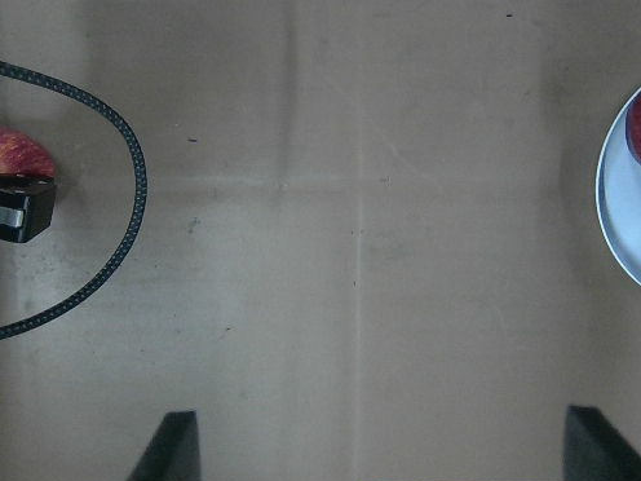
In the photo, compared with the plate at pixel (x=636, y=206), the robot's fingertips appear lower.
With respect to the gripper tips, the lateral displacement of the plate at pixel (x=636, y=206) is 20.0 centimeters to the right.
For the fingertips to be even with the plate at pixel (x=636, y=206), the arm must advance 27.1 centimeters.
